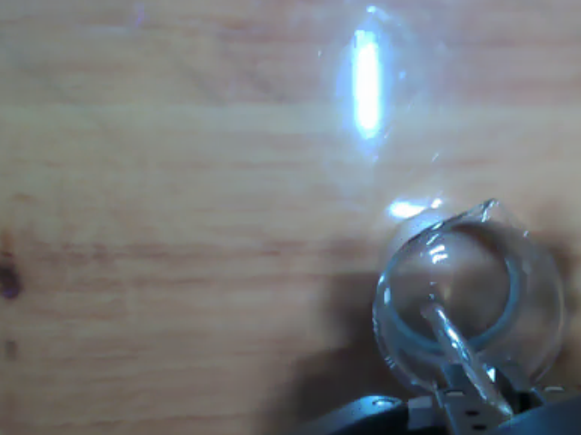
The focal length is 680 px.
Question: Find out if the spot at (x=99, y=315) is farther than 650 mm from the camera
A) Yes B) No
Answer: B

Question: Find out if the spot at (x=137, y=219) is farther than 200 mm from the camera
A) Yes B) No
Answer: A

Question: Find out if the spot at (x=518, y=306) is farther than 300 mm from the camera
A) Yes B) No
Answer: A

Question: Find out if the spot at (x=161, y=147) is farther than 200 mm from the camera
A) Yes B) No
Answer: A

